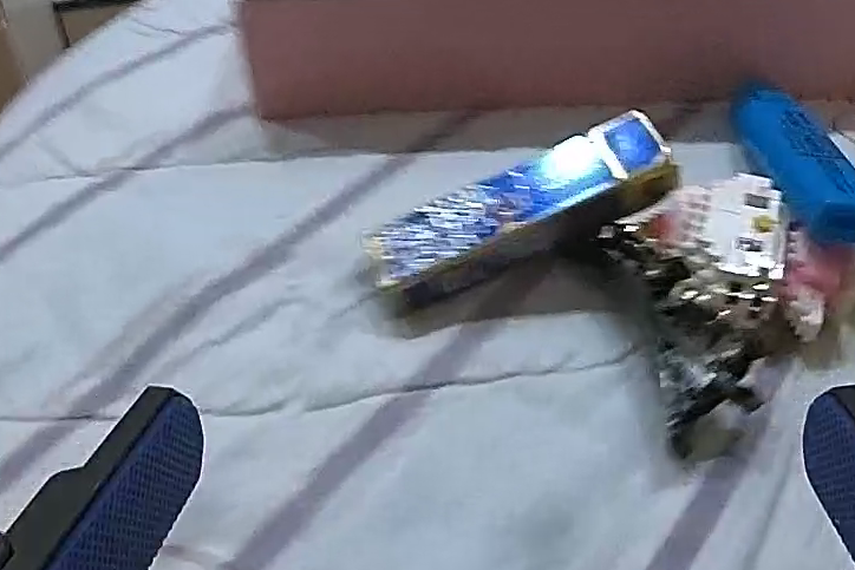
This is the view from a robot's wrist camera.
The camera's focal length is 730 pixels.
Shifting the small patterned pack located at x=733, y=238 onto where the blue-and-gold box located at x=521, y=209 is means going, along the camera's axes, 52 millimeters left, 7 millimeters up and 6 millimeters forward.
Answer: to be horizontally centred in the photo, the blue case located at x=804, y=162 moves left.
